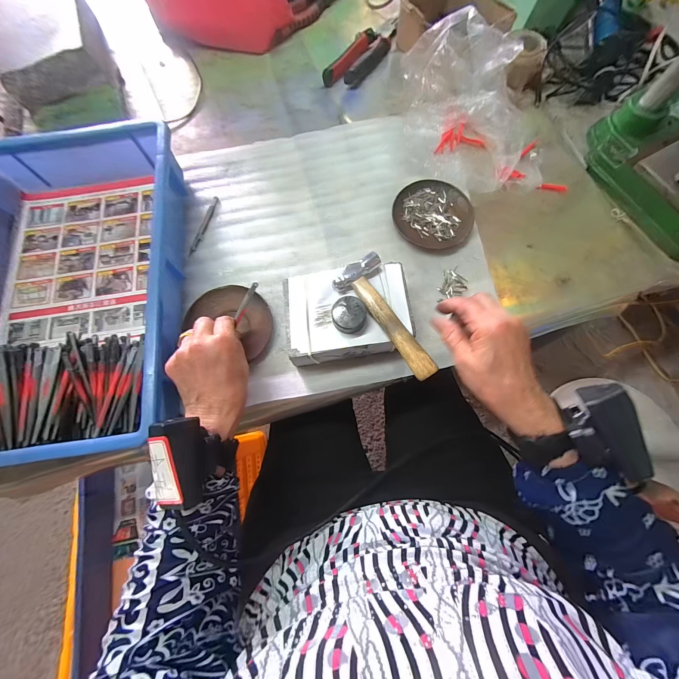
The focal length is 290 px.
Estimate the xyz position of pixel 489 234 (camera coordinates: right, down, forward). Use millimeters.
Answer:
(219, -153, 420)

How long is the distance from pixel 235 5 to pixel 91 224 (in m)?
0.455

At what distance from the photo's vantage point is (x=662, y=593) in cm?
21.7

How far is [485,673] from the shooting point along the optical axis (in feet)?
0.518

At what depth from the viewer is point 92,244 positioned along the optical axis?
1.419 feet

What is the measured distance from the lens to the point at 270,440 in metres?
0.471

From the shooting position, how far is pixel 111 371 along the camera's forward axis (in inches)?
12.84

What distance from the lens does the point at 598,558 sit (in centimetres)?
24.3

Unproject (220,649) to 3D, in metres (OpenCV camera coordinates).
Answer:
(-0.104, 0.272, 0.253)

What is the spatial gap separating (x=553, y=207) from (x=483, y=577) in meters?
0.490

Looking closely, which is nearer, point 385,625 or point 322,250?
point 385,625

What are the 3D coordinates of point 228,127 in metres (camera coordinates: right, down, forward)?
(-0.192, -0.366, 0.496)

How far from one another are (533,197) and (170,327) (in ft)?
1.787

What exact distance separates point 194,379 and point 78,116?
66.7 centimetres

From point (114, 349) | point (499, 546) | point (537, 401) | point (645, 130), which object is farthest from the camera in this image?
point (645, 130)

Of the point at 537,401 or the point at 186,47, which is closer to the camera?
the point at 537,401

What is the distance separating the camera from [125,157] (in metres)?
0.429

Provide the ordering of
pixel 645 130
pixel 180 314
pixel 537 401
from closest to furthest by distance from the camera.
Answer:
1. pixel 537 401
2. pixel 180 314
3. pixel 645 130

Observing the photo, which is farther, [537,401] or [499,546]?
[499,546]

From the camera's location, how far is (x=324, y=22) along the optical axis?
0.575 m

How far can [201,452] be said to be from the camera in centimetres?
24.3

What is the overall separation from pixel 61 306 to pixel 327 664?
1.678 ft

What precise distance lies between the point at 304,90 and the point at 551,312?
552 mm
